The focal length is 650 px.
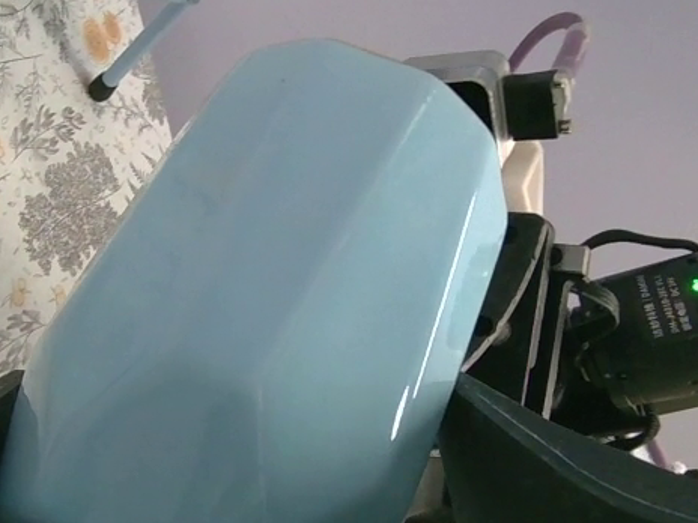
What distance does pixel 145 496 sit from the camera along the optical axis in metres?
0.093

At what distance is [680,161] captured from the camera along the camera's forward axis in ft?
2.314

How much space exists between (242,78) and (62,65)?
446 millimetres

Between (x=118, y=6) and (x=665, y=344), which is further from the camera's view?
(x=118, y=6)

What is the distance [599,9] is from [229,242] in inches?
25.82

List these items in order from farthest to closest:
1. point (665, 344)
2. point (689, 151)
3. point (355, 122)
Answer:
point (689, 151) → point (665, 344) → point (355, 122)

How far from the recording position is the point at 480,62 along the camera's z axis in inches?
9.30

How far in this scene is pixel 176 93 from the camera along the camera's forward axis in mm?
734

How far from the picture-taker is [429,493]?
0.185 m

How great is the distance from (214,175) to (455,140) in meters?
0.047

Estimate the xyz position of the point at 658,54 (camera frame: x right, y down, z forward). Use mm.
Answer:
(289, -195, 674)

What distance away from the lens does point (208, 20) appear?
70.7 cm

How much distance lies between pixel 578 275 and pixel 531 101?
0.203 feet

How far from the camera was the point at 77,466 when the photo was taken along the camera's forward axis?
0.306ft

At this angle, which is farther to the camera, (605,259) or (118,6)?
(605,259)

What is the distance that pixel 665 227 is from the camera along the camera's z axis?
730mm

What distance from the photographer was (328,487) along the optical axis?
102mm

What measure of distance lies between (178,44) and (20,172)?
34.2cm

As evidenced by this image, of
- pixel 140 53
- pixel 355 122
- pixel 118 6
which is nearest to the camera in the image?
pixel 355 122

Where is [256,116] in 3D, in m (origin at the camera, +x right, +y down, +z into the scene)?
(-0.018, -0.027, 0.122)

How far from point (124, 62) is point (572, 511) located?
0.505 meters

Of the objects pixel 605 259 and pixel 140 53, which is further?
pixel 605 259

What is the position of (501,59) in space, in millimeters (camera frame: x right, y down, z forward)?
(52, -70, 238)
